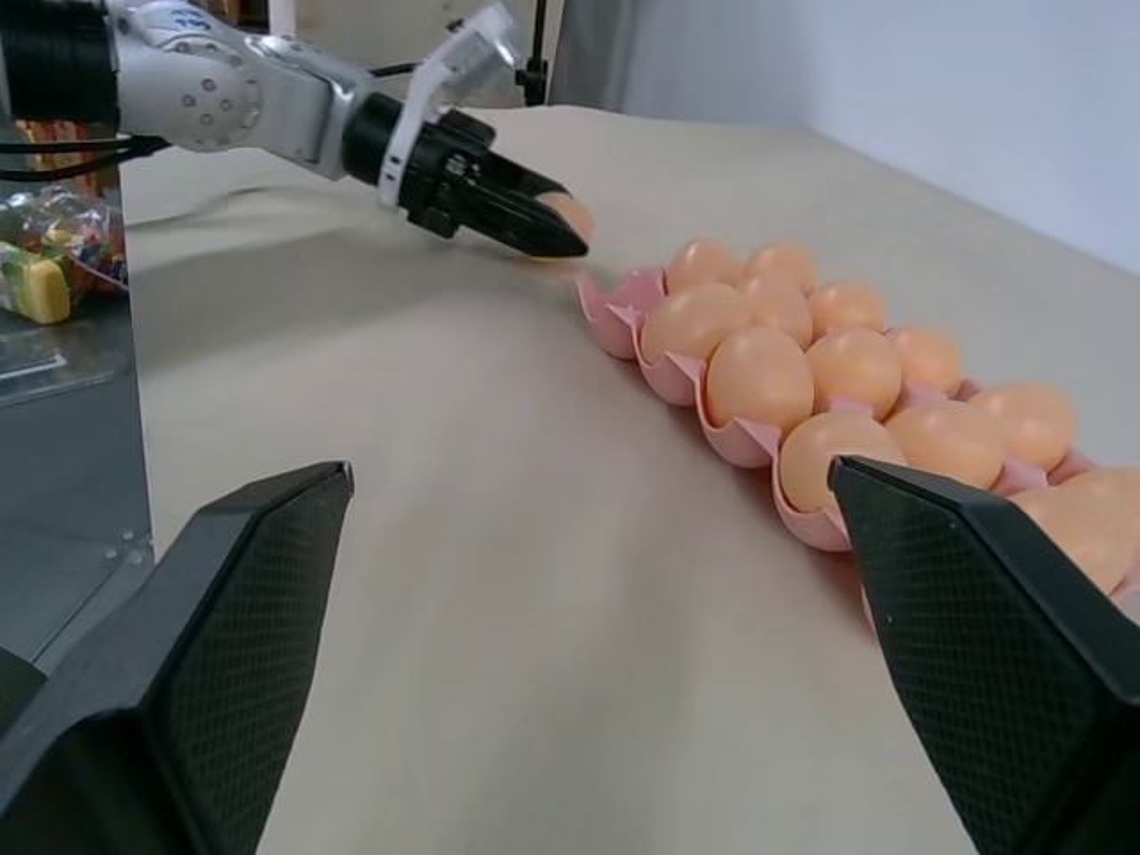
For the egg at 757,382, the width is 3.8 centimeters.
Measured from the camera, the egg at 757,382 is 25.6 centimeters away.
